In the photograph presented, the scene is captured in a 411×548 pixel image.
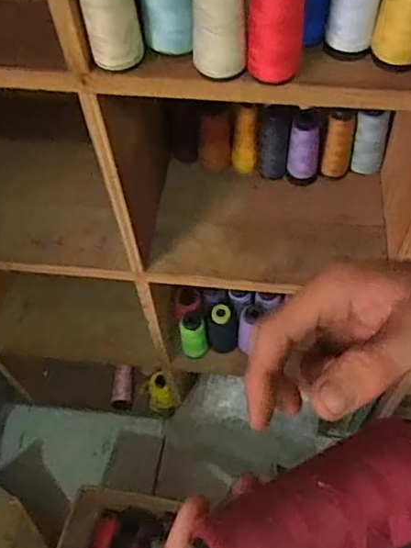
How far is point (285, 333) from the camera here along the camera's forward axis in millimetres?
253

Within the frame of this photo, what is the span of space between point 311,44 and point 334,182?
1.175 ft

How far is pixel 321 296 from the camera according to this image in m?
0.252

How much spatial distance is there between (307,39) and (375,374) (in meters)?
0.327

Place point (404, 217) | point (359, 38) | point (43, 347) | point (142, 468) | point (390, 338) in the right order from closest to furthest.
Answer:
point (390, 338) < point (359, 38) < point (404, 217) < point (43, 347) < point (142, 468)

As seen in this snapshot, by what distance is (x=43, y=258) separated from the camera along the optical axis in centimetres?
78.4

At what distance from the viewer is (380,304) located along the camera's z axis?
243 millimetres

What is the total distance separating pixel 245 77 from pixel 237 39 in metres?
0.039

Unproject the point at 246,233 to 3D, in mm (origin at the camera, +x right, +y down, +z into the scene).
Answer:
(57, -59, 761)

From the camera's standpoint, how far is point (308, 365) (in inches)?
11.13

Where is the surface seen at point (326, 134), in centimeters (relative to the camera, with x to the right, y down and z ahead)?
(16.8, -19.6, 75.2)

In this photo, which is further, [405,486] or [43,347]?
[43,347]

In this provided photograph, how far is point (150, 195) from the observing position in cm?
79.9

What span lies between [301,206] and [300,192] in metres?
0.025

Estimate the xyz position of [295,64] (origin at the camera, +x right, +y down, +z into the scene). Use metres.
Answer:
(0.071, -0.164, 0.418)

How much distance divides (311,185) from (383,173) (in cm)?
10.1

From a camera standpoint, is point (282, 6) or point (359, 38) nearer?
point (282, 6)

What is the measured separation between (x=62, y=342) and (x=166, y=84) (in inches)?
27.59

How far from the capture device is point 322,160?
2.564 feet

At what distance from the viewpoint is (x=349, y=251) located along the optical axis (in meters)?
0.741

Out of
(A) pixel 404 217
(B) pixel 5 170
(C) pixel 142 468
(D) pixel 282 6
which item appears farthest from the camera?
(C) pixel 142 468

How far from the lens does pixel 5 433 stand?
1282 millimetres

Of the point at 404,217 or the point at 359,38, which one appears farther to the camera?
the point at 404,217
